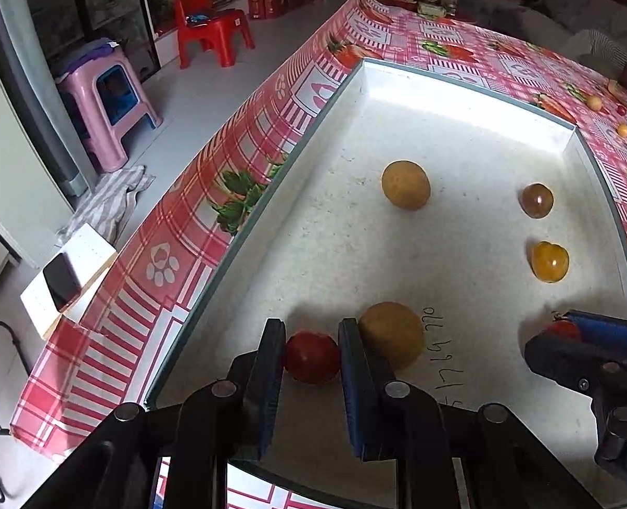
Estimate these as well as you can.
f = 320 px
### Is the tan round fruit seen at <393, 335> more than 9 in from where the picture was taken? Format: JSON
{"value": false}

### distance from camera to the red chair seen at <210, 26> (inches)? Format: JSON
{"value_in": 56.3}

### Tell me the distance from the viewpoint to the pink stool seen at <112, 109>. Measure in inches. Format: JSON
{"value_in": 40.7}

